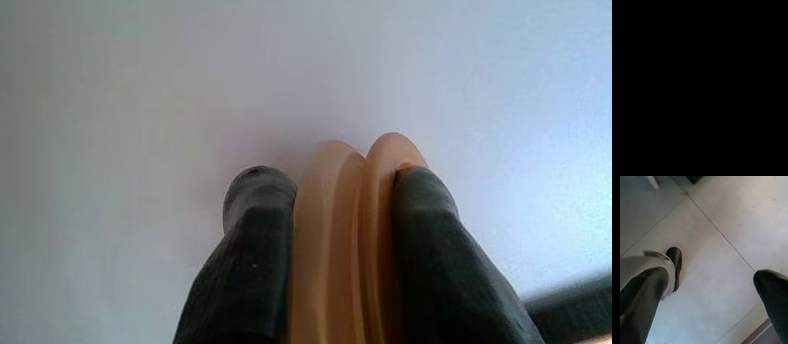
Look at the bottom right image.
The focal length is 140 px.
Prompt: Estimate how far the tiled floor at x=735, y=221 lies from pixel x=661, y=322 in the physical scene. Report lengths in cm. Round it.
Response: 56 cm

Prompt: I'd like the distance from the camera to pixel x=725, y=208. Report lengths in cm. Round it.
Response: 61 cm

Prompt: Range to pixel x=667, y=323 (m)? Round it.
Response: 0.64 m

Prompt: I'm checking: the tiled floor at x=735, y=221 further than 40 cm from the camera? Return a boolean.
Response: true

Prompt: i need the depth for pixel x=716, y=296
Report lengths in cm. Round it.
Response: 64 cm

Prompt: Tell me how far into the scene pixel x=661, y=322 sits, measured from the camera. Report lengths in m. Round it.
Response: 0.64 m

